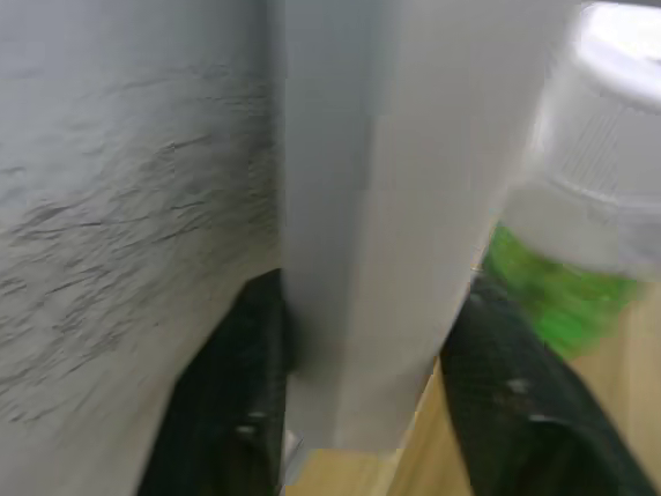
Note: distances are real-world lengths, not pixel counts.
How far is the spot at pixel [310, 257] from the spot at pixel [206, 87]? -> 1.2 inches
Say how far the spot at pixel [328, 377] is from the spot at pixel [185, 180]. -> 1.7 inches
How far is the spot at pixel [328, 377] from where the picture was taken? -> 3.2 inches
Range to the spot at pixel [22, 201]? -> 2.3 inches
Give the depth of the spot at pixel [532, 338] relative to the camera. -> 2.6 inches
